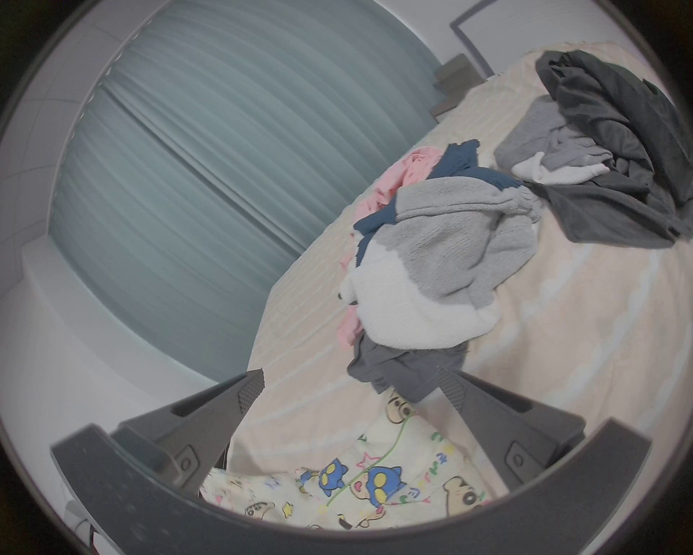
Query: Looking at this photo, what's the depth of point x=186, y=317, in inches?
Result: 48.3in
Query: distance camera point x=274, y=399
(Unit: inches)
Result: 13.9in
Query: what's the gap in depth from point x=408, y=249 to point x=277, y=205
(Unit: inches)
Result: 34.4in
Query: What distance is point x=338, y=444 from the camera at, in inches?
Result: 7.4in
Query: From the camera, how far is point x=409, y=223, in inches?
Result: 7.9in
Query: Please compute the straight-line distance between point x=277, y=205 and point x=408, y=249. (Unit: inches)
Result: 42.5in
